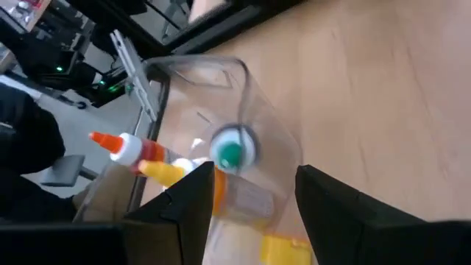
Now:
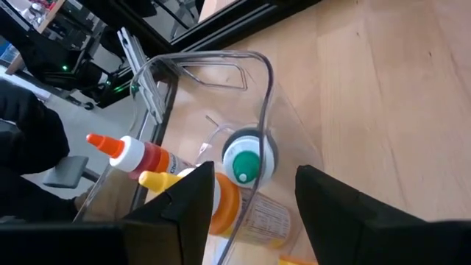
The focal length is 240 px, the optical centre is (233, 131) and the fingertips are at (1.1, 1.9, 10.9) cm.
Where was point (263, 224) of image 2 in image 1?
[249, 207]
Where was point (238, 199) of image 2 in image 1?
[224, 184]
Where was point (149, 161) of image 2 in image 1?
[146, 156]
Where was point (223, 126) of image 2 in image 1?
[213, 121]
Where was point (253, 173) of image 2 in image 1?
[235, 160]
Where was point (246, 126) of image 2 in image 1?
[231, 121]
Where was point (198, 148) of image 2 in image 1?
[191, 142]
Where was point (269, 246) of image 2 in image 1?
[255, 226]
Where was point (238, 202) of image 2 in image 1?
[224, 187]
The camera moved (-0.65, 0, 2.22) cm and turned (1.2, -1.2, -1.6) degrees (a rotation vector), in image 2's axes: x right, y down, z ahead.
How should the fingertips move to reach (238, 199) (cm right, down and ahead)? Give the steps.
Same point in image 1: (224, 184)
Lens distortion: small
Without the rotation = (224, 184) rotated by (-1.2, 1.2, 1.6) degrees = (227, 189)
Parallax in x = 227 - 238 = -11 px
Pixels from centre = 227 - 233 = -6 px
Depth = (focal length × move right - pixels from centre × move ahead) / parallax = (240 × (-0.65) - (-6) × 2.22) / (-11) = (-156 - (-13.32)) / (-11) = -142.68 / (-11) = 13.0 cm
Right of the camera = (x - centre x) × depth / focal length = (238 - 233) × 13.0 / 240 = 0.3 cm
Down from the camera = (y - centre y) × depth / focal length = (199 - 131) × 13.0 / 240 = 3.7 cm
Offset = (right, down, depth) - fingertips = (0.3, 3.7, 13.0) - (1.1, 1.9, 10.9) = (-0.8, 1.8, 2.1) cm
Between the fingers? no
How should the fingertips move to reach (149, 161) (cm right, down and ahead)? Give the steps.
Same point in image 1: (146, 156)
Lens distortion: small
Without the rotation = (146, 156) rotated by (-1.2, 1.2, 1.6) degrees = (151, 159)
Parallax in x = 151 - 149 = 2 px, too small to triangulate
Depth ≈ 19.6 cm
Right of the camera = (x - centre x) × depth / focal length = (149 - 233) × 19.6 / 240 = -6.9 cm
Down from the camera = (y - centre y) × depth / focal length = (161 - 131) × 19.6 / 240 = 2.5 cm
Offset = (right, down, depth) - fingertips = (-6.9, 2.5, 19.6) - (1.1, 1.9, 10.9) = (-8.0, 0.6, 8.7) cm
Between the fingers? no
